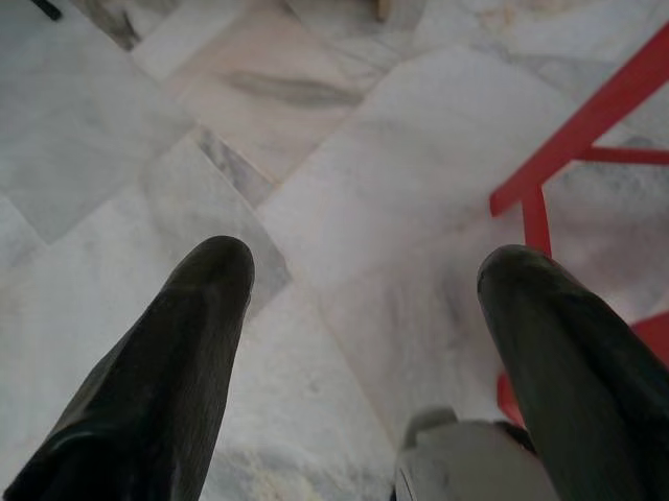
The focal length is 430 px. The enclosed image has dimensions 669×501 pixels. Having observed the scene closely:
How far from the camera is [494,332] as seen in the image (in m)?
0.095

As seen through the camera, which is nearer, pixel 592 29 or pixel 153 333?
pixel 153 333

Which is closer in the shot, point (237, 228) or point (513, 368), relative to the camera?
point (513, 368)

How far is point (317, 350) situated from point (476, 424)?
1.152 feet

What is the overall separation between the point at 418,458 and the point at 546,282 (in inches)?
7.88

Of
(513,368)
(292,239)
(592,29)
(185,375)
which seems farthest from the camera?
(592,29)

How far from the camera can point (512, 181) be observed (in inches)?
23.10

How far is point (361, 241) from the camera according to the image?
0.645 meters

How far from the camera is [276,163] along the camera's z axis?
704mm

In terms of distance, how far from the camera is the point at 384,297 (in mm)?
613

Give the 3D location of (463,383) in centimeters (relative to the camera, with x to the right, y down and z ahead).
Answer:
(16.7, 18.1, 56.6)

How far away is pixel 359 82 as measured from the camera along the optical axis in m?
0.760

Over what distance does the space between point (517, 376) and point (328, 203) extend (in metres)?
0.597

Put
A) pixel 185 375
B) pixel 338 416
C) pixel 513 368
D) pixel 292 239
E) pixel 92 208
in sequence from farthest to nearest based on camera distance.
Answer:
pixel 92 208
pixel 292 239
pixel 338 416
pixel 513 368
pixel 185 375

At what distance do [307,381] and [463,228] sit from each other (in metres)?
0.321

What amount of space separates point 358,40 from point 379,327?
0.546m

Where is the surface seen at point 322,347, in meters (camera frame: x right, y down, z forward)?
(-0.023, 0.138, 0.593)

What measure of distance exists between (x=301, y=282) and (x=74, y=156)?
0.503m

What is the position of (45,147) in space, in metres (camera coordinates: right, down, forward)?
(-0.550, -0.190, 0.788)

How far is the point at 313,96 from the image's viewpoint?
0.755 meters

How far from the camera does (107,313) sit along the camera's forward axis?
633 mm

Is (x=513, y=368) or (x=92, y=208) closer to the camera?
(x=513, y=368)

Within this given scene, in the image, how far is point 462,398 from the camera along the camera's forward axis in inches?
22.04
